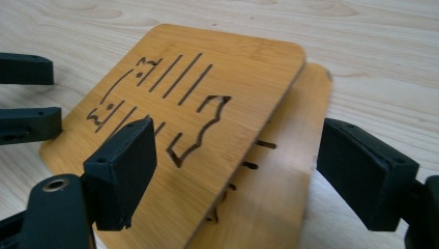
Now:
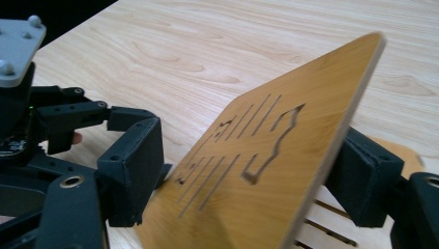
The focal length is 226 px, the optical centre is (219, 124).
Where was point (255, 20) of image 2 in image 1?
out of view
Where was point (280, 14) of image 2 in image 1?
out of view
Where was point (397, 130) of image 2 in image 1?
[316, 53]
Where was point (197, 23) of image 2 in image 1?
out of view
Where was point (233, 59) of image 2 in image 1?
[154, 0]
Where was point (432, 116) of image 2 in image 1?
[352, 36]
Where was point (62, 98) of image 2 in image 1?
moved
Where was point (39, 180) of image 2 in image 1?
moved
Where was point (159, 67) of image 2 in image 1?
[73, 18]
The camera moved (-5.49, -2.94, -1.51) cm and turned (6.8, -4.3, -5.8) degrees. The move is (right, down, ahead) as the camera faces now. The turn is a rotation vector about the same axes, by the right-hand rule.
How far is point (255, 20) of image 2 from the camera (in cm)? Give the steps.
In image 1: out of view, so can't triangulate
Depth ≈ 31.3 cm
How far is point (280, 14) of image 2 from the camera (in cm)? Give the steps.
In image 1: out of view, so can't triangulate
Depth ≈ 31.2 cm
